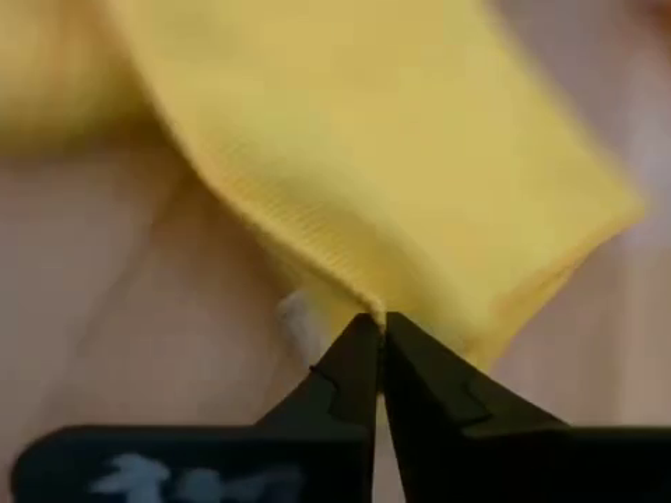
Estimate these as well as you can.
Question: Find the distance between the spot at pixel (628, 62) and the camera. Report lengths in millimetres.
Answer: 305 mm

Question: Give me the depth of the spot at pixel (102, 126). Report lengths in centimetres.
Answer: 12.8 cm

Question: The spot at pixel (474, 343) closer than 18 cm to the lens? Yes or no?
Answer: yes

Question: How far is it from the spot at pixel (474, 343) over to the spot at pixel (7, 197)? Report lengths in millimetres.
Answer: 137 mm

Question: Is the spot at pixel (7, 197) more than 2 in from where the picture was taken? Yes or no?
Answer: yes

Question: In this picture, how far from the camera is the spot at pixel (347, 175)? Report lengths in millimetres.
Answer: 142 mm

